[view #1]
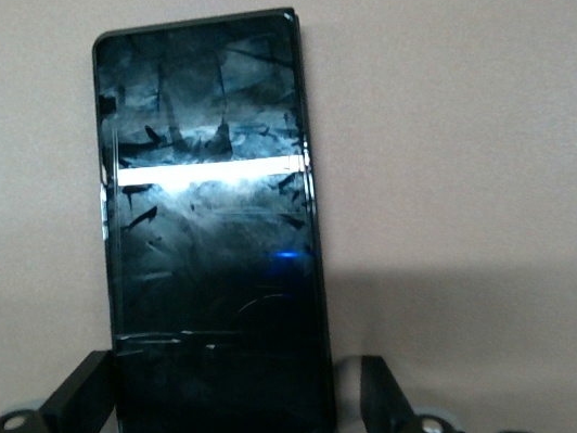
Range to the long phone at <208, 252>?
Approx. 0.135 m.
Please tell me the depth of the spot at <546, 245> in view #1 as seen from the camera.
Approx. 0.147 m.
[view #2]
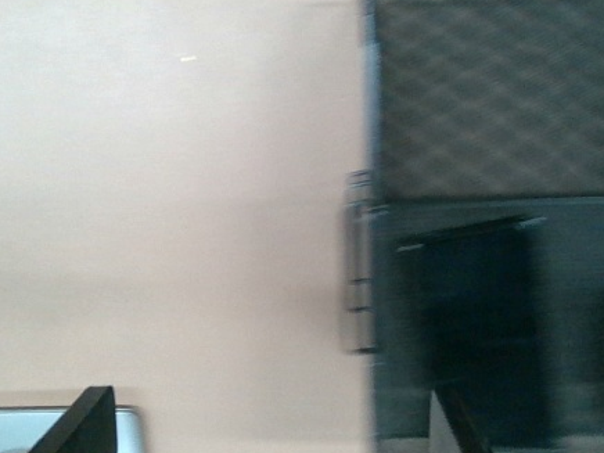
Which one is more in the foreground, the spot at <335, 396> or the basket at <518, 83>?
The basket at <518, 83>.
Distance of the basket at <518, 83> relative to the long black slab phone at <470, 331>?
Approx. 0.203 m.
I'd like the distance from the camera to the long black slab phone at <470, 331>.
Approx. 0.308 m.
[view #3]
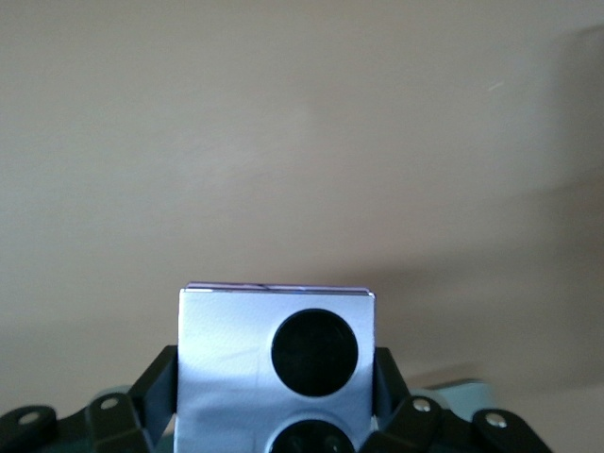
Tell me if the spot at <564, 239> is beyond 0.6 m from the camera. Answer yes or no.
No.
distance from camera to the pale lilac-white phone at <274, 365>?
Approx. 0.135 m.
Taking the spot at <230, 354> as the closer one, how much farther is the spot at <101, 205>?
Approx. 0.235 m.
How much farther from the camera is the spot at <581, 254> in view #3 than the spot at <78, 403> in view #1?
0.258 m.
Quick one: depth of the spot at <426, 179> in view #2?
Approx. 0.419 m.
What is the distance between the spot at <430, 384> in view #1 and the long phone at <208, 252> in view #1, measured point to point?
Approx. 0.088 m.
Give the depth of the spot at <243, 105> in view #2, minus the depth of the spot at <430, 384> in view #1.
0.271 m.
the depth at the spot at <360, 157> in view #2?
Approx. 0.421 m.
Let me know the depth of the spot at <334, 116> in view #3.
Approx. 0.367 m.
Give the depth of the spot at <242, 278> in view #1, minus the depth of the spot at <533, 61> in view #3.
-0.230 m.
